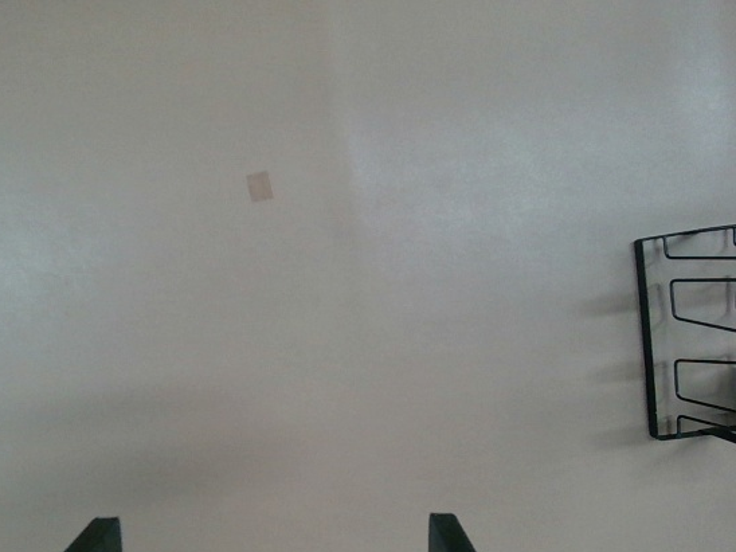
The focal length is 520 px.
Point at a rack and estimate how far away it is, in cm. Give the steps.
Location: (688, 336)
Edge pixels: (684, 231), (684, 437)
Span in pixels = 437 - 231 = 206 px
Physical span: about 23.0 cm
Depth = focal length * physical span / span in pixels = 520 * 23.0 / 206 = 58.1 cm
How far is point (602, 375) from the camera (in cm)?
57.8
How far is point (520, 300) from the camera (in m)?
0.57
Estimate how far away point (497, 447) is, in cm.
58.5
